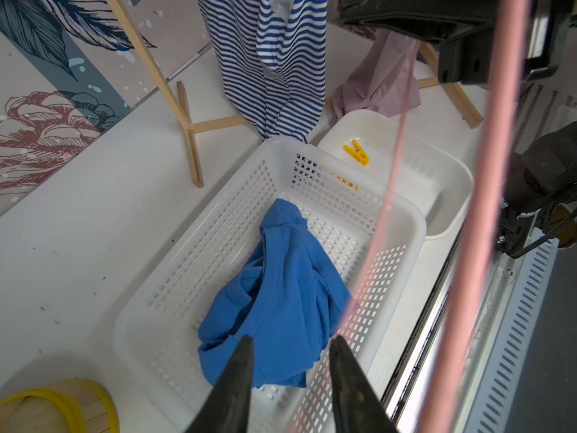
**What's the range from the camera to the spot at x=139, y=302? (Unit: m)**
0.295 m

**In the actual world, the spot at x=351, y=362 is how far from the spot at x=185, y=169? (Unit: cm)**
49.2 cm

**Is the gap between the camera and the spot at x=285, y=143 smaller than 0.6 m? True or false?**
true

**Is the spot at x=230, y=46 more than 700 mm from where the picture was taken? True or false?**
false

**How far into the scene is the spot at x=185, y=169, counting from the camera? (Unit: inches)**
19.4 in

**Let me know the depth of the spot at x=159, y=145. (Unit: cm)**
51.9 cm

